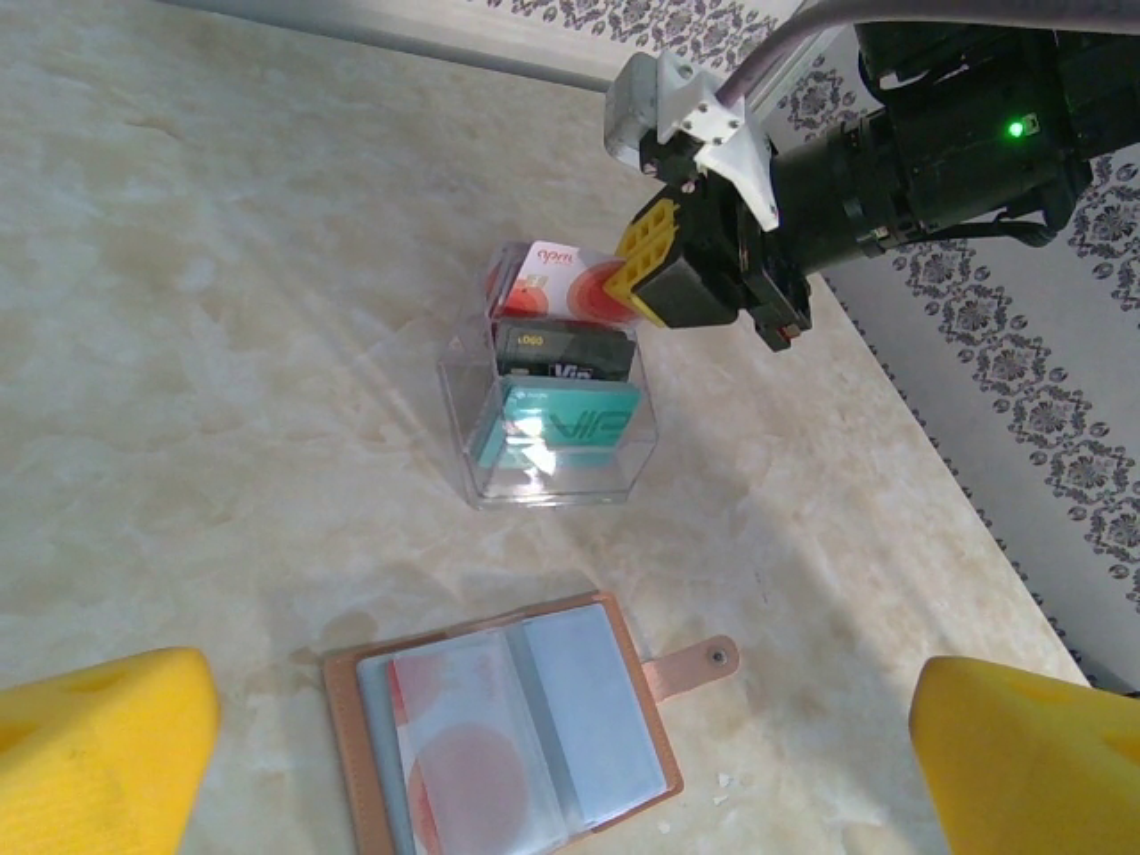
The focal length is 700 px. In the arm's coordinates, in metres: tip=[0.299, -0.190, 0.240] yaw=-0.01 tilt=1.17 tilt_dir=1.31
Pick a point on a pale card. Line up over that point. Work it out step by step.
Pale card: at (467, 757)
Where the gripper would land: (241, 852)
Gap right in the image ≈ 0.079 m
Gap up in the image ≈ 0.039 m
Image right, in the arm's axes = (cos(yaw), sin(yaw)) = (cos(-0.01), sin(-0.01)) = (1.000, -0.010)
Image up, in the arm's axes = (-sin(yaw), cos(yaw)) = (0.010, 1.000)
Move = gap right * image right + gap up * image up = 0.079 * (1.000, -0.010) + 0.039 * (0.010, 1.000) = (0.079, 0.038) m
New position = tip + move = (0.299, -0.190) + (0.079, 0.038) = (0.378, -0.152) m
Distance to move = sqrt(0.079^2 + 0.038^2) = 0.088 m
Lined up to begin with (within 0.02 m)? 0.088 >= 0.02, so no
